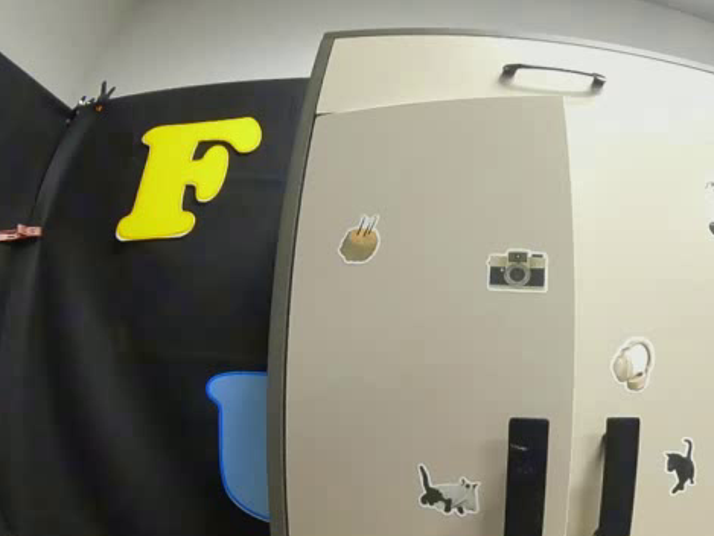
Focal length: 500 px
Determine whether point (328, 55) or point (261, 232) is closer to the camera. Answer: Point (328, 55) is closer to the camera.
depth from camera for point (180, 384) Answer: Around 841 millimetres.
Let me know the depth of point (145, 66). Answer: Roughly 1141 millimetres from the viewpoint.
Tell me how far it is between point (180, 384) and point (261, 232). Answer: ~353 millimetres
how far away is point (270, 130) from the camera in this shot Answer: Its depth is about 1019 millimetres.
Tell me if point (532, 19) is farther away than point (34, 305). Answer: Yep
